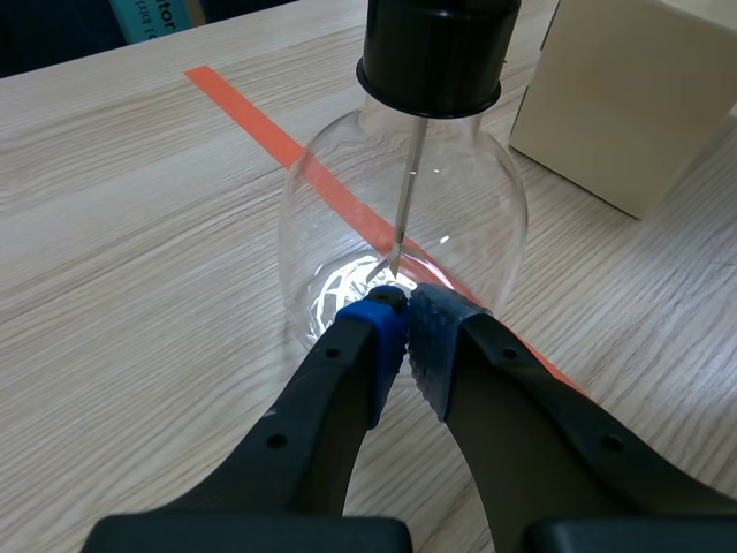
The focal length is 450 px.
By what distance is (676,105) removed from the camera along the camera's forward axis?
215 mm

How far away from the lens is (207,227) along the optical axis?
0.24 metres

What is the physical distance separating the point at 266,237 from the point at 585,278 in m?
0.17

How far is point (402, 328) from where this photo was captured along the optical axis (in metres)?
0.13

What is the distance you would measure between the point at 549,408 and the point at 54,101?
1.161 feet

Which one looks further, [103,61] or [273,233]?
[103,61]

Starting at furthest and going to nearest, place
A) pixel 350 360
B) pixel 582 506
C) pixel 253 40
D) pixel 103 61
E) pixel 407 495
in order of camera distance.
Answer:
1. pixel 253 40
2. pixel 103 61
3. pixel 407 495
4. pixel 350 360
5. pixel 582 506

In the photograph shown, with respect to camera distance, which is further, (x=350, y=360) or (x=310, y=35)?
(x=310, y=35)

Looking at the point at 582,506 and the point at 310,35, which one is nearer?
the point at 582,506

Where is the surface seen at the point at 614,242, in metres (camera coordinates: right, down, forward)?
(0.134, -0.024, 0.249)

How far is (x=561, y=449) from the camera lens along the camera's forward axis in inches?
2.96

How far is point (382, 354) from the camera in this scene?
11.8 cm

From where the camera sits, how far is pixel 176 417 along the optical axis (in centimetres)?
17.7

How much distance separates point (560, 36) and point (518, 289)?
13.5 cm

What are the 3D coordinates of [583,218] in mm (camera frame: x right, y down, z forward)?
(121, -39, 259)

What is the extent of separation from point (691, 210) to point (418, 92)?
0.786ft

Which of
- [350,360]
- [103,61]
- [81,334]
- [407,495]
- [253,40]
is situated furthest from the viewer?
[253,40]

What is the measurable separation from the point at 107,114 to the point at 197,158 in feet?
0.26

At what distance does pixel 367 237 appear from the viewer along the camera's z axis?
135mm

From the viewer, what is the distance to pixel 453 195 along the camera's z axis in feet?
0.44

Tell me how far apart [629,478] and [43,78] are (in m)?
0.40

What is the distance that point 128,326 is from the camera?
0.20 meters

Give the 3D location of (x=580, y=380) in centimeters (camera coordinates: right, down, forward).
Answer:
(9.1, 4.1, 19.7)
